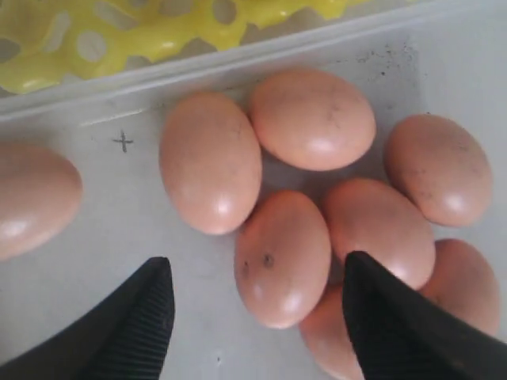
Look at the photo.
* **end effector tip to the tray located at x=158, y=32 distance (m):** 0.10
